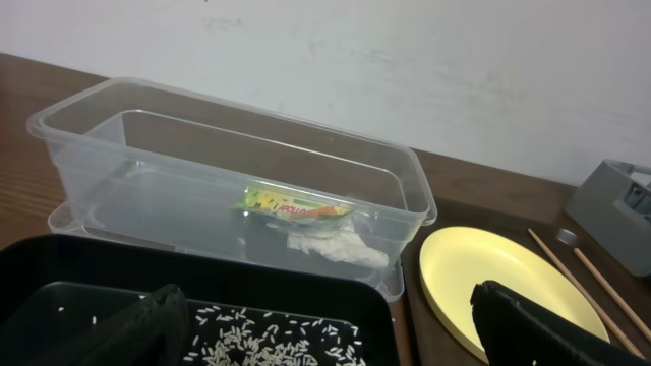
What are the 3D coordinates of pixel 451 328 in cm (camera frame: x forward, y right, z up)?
(29.0, 10.9, -12.9)

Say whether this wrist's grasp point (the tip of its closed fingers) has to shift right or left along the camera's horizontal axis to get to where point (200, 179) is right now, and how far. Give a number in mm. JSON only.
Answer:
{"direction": "left", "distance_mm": 95}

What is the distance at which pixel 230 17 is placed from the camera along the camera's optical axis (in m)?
0.511

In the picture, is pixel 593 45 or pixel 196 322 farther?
pixel 593 45

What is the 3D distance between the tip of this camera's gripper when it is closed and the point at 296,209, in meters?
0.170

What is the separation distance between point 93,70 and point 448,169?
63.6cm

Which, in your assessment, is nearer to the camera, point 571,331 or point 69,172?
point 571,331

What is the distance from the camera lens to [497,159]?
633mm

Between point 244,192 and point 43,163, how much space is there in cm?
25.9

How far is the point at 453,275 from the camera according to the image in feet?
1.159

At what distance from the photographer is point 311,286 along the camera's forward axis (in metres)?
0.261

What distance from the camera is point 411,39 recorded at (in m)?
0.523

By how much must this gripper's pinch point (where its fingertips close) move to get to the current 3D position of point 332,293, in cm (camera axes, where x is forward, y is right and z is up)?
(16.9, 0.4, -5.4)

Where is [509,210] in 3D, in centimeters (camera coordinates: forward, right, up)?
(51.0, 28.1, -4.3)

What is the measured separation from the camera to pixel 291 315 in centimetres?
26.8

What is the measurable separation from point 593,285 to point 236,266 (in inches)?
16.74

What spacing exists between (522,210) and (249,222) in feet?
1.468

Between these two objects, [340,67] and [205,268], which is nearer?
[205,268]

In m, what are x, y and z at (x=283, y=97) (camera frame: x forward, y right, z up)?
(0.576, -0.078, 0.151)

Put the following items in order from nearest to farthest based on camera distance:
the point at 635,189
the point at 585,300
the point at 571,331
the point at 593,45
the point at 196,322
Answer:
1. the point at 571,331
2. the point at 196,322
3. the point at 585,300
4. the point at 635,189
5. the point at 593,45

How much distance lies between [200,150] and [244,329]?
0.210 meters

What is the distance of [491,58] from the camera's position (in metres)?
0.537

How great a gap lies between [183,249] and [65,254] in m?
0.083

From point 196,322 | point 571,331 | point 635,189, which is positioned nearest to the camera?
point 571,331

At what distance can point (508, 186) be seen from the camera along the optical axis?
0.585m

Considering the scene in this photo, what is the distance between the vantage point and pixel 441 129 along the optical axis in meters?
0.603

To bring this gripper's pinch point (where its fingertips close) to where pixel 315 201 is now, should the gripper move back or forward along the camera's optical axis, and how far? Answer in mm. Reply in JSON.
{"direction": "forward", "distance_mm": 161}
